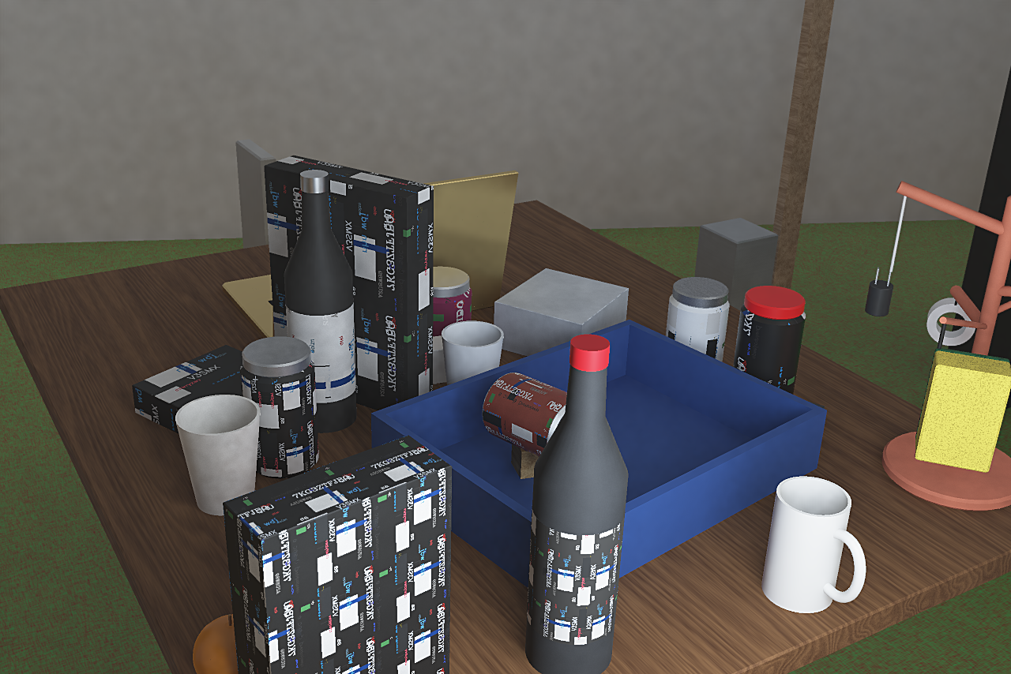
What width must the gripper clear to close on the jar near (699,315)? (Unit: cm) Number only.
7.3
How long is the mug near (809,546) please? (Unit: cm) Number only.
12.2
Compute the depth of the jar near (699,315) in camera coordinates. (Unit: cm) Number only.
140.2
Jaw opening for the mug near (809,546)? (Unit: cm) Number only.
8.7
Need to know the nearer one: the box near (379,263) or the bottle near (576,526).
bottle
